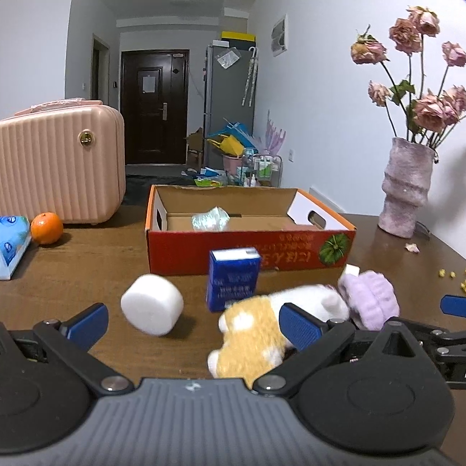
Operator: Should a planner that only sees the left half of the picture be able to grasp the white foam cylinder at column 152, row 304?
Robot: yes
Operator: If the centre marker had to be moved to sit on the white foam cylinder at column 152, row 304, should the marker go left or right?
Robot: left
